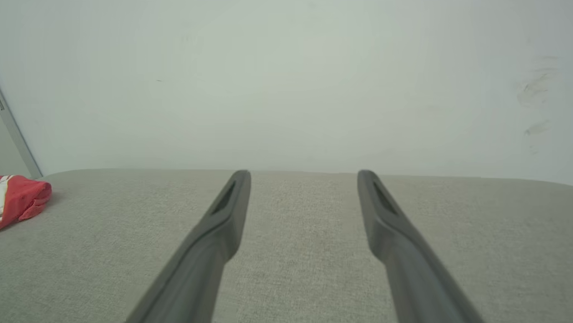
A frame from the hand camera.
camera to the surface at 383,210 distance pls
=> 0.083 m
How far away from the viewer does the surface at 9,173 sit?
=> 0.894 m
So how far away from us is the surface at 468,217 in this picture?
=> 0.318 m
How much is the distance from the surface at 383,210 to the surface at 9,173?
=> 1.238 m
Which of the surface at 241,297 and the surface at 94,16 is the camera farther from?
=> the surface at 94,16
